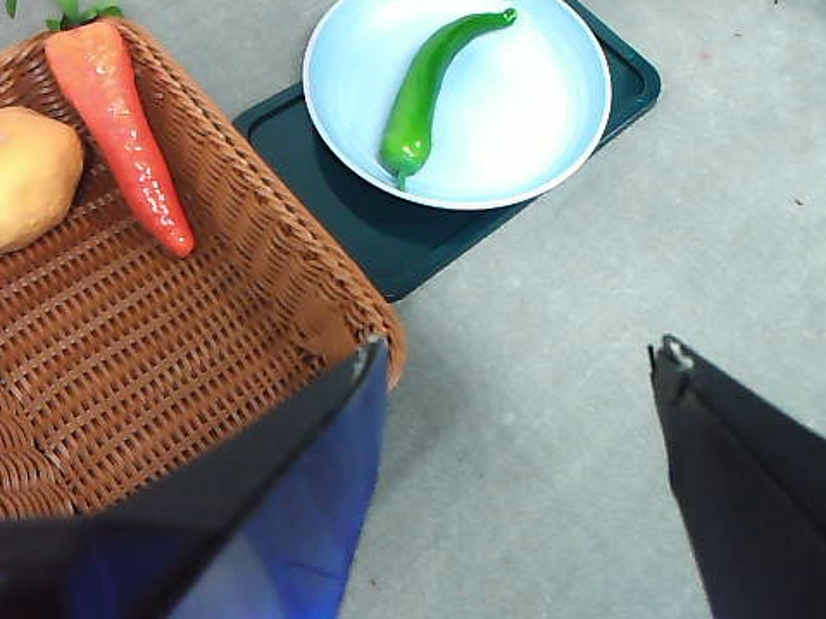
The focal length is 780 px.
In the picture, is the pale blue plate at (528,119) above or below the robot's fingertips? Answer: Above
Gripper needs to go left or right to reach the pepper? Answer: Left
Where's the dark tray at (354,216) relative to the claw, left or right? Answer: Left
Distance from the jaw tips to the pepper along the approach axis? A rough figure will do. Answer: About 394 mm
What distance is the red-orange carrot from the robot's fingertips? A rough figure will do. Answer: About 377 mm
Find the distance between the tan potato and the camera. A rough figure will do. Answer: About 400 mm
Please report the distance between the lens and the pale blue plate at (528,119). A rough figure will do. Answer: About 538 mm
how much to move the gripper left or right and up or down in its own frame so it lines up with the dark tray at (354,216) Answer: Left by 104 mm / down by 103 mm
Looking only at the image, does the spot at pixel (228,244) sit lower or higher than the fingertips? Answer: Higher
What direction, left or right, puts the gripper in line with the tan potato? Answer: Left
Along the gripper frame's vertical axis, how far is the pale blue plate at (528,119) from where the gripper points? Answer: Down by 61 mm
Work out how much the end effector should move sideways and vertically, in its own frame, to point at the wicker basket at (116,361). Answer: Left by 215 mm / down by 151 mm
